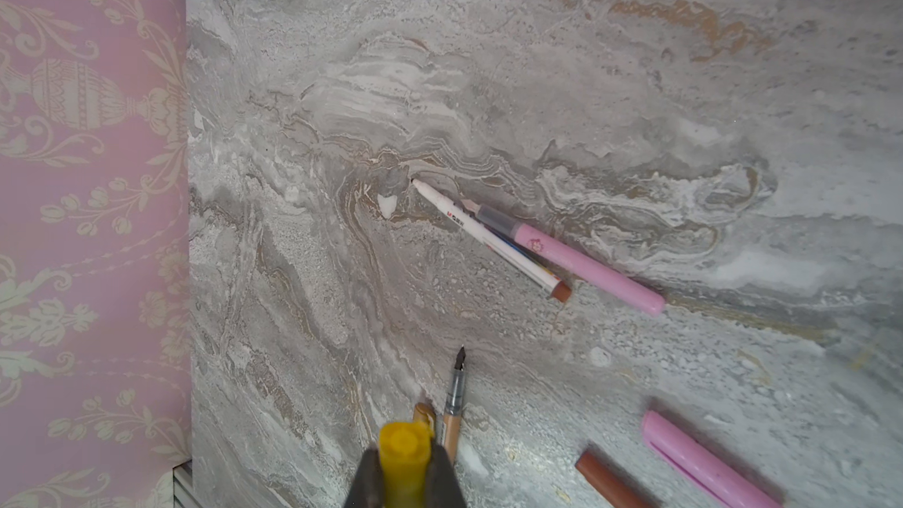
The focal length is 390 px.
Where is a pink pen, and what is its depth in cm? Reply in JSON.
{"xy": [526, 236], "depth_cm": 22.8}
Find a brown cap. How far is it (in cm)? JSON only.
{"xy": [604, 481], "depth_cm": 20.7}
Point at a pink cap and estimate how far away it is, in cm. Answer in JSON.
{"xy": [751, 505], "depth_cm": 16.7}
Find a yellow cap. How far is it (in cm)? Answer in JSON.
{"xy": [403, 439], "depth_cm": 8.6}
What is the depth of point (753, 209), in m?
0.172
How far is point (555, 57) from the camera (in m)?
0.224
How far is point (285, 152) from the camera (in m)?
0.399
